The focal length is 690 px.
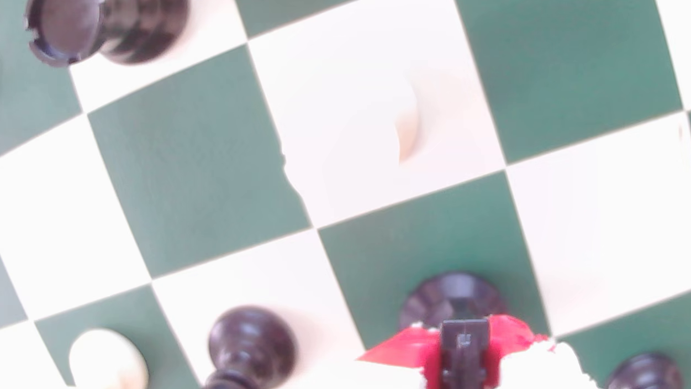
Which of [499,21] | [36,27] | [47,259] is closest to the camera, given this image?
[36,27]

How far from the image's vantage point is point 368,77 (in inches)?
4.69

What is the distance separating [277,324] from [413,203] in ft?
0.121

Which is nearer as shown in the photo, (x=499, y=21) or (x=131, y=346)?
(x=499, y=21)

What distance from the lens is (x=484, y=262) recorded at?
130 mm

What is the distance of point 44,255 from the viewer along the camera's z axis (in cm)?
13.8

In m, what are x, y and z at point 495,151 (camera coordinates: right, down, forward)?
(0.028, -0.008, 0.124)

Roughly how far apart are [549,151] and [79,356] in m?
0.110

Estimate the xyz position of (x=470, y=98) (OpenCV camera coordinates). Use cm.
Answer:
(2.2, -1.8, 12.2)

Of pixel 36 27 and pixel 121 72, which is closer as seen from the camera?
pixel 36 27

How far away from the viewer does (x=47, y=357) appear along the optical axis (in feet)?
0.478

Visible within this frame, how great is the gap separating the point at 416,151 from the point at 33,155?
82 mm

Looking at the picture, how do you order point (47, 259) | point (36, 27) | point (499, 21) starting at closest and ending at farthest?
1. point (36, 27)
2. point (499, 21)
3. point (47, 259)

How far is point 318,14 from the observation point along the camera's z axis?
12.0 cm

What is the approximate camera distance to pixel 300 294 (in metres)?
0.135

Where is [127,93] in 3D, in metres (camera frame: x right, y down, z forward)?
(-0.044, -0.020, 0.127)

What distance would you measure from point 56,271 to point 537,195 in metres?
0.104

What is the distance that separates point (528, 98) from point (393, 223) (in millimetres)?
35

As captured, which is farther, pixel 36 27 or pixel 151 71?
pixel 151 71

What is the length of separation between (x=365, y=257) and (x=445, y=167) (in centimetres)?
2.3

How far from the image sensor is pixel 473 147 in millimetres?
124

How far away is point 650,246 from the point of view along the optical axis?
4.97 inches

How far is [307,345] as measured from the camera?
0.138m
